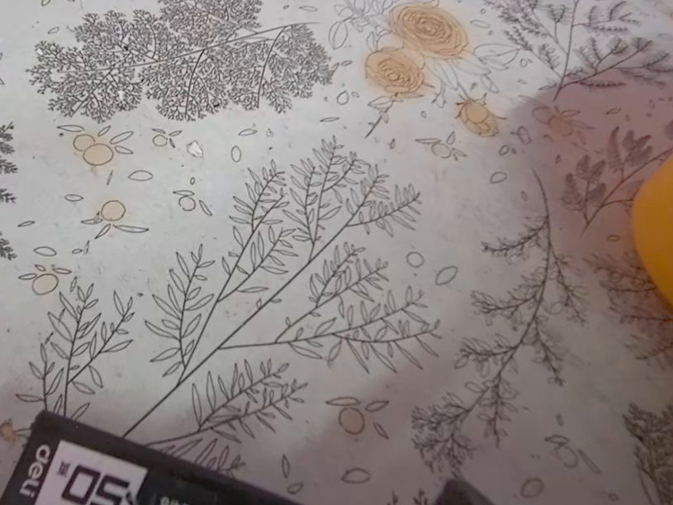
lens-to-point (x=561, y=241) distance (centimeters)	24.3
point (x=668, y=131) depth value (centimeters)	30.3
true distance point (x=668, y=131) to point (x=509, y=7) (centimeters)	9.1
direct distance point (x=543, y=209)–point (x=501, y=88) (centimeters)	6.4
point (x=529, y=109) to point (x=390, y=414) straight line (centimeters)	16.0
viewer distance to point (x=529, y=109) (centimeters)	28.1
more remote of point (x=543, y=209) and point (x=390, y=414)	point (x=543, y=209)
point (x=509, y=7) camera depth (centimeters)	32.3
